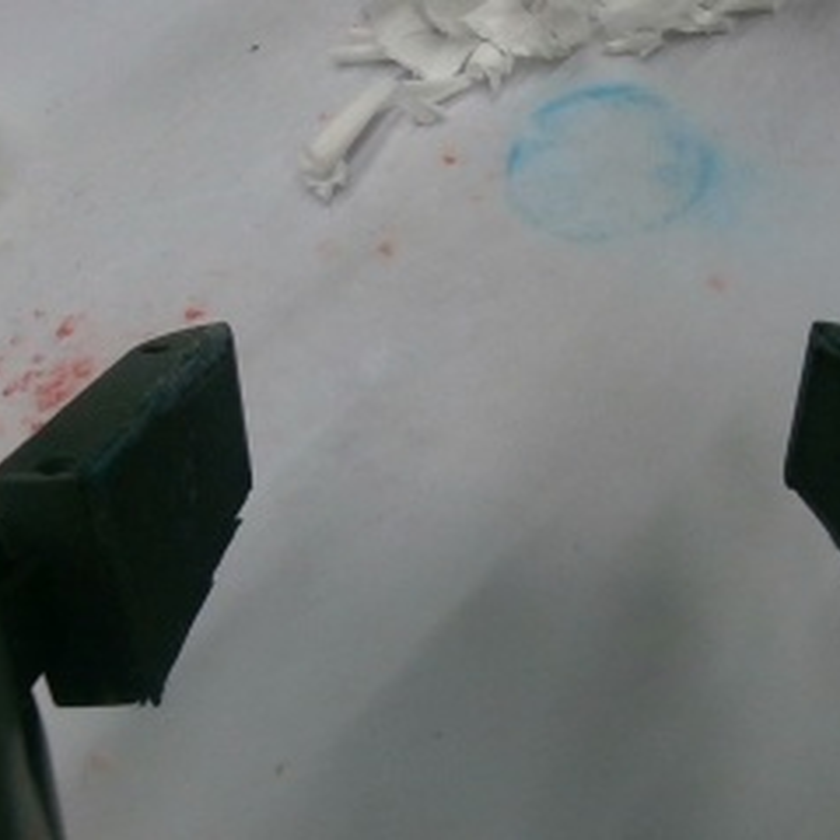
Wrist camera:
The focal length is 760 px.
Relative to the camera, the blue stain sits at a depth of 17 cm.
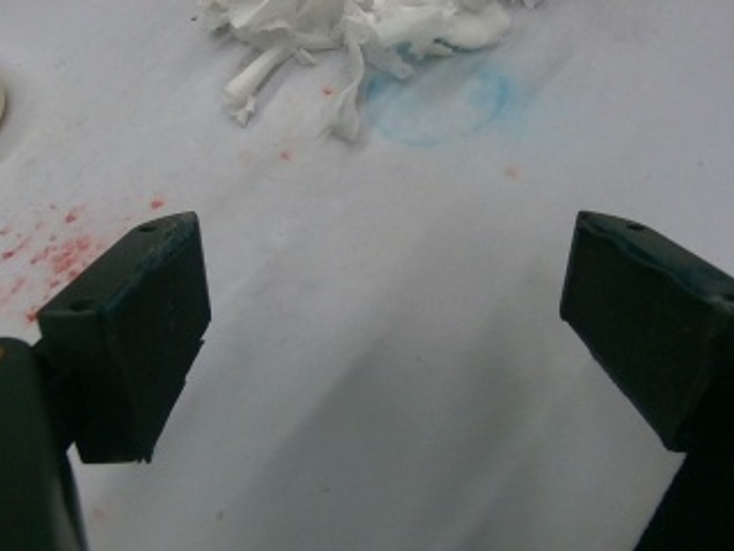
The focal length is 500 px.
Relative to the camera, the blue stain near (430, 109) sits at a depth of 16 cm.
